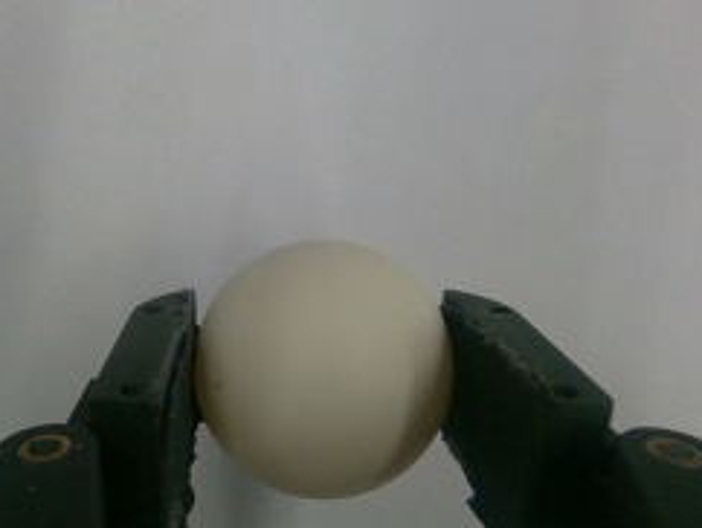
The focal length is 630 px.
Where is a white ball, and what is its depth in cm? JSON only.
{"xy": [326, 352], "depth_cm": 7.5}
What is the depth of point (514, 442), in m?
0.071
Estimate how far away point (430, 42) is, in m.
0.155
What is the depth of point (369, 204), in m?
0.153
